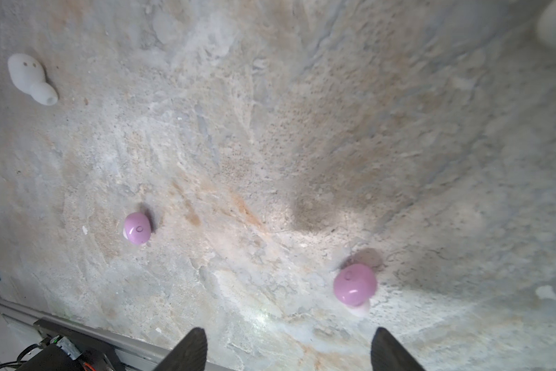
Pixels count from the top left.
> Which side edge of the image, left or right, would the white earbud located at (31, 79) reach if pushed sideways along the longest route out?
right
> If the frame were rotated by one half-turn, where would the lilac earbud located at (354, 284) sit relative to the white earbud located at (31, 79), left or right?
left
